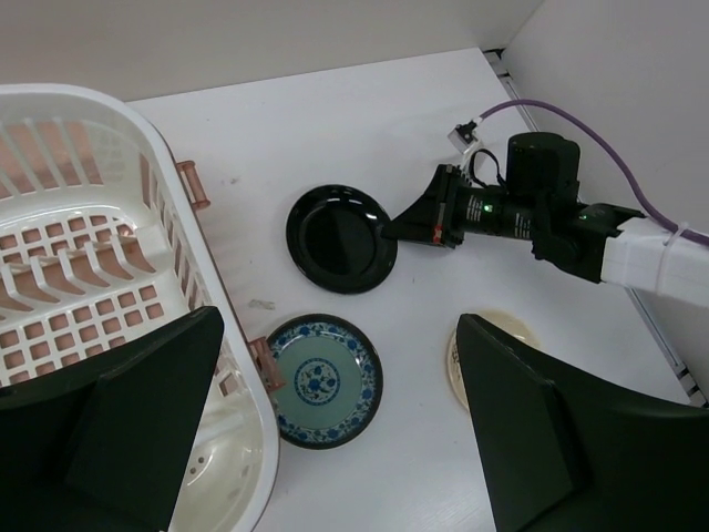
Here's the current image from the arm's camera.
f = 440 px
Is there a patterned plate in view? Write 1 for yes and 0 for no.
1
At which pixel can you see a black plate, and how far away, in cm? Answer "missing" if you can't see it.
(340, 237), 57.1 cm
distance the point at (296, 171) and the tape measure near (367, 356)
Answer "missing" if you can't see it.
missing
